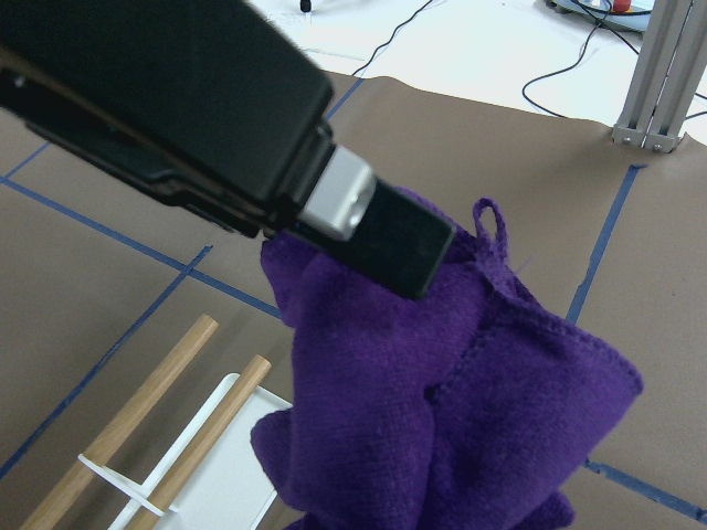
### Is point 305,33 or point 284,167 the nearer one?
point 284,167

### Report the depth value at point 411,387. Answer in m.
0.136

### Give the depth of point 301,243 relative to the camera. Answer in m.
0.150

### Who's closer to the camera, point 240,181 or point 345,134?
point 240,181

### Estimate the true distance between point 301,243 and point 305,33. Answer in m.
1.071

